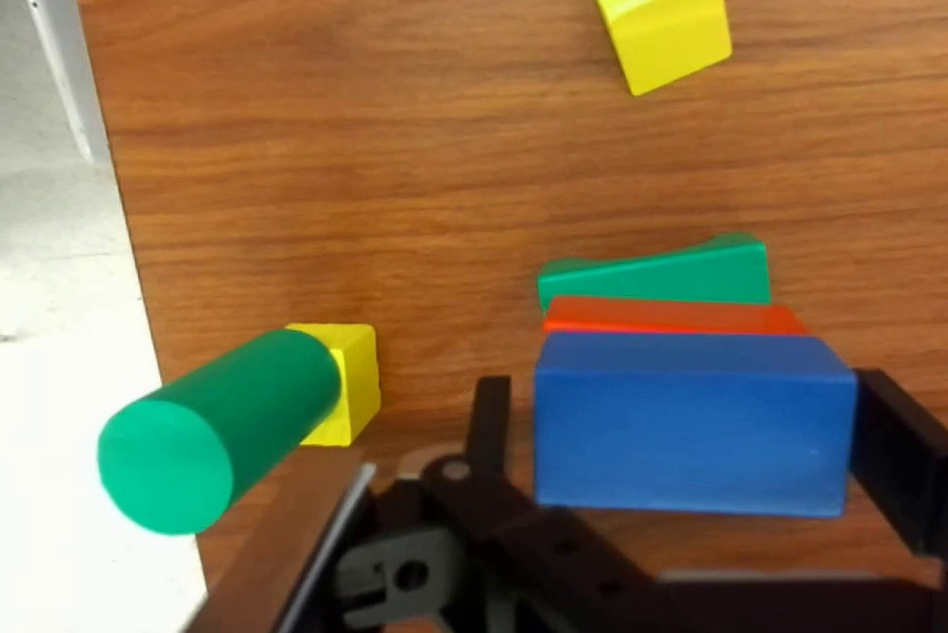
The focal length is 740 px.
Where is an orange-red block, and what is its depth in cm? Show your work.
Pixel: (671, 314)
Edges: (547, 315), (798, 317)
Size in pixels = √((798 - 547)² + (317 - 315)²) = 251 px
Real size ≈ 6.0 cm
Distance = focal length · real size / size in pixels = 740 · 6.0 / 251 = 17.7 cm
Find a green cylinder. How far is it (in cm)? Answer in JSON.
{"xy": [217, 426], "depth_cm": 14.9}
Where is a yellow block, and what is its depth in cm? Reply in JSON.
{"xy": [357, 385], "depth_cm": 21.8}
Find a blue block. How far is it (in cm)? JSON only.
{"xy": [692, 432], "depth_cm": 13.9}
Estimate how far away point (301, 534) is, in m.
0.100
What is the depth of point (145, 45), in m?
0.222
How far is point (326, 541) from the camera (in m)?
0.099
